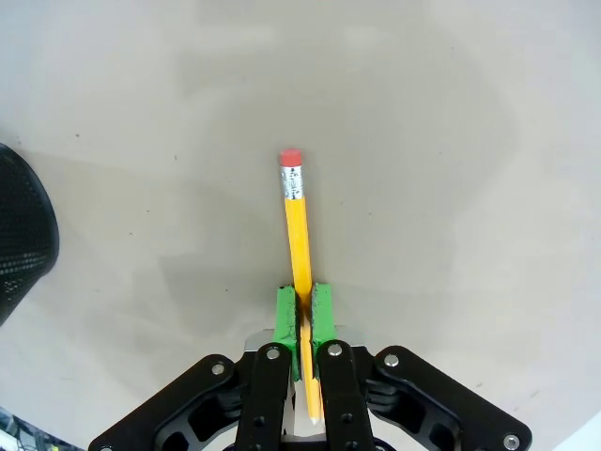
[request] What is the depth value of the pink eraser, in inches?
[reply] 4.6
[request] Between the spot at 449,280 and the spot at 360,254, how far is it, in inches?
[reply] 1.9
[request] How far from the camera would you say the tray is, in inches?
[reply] tray not visible
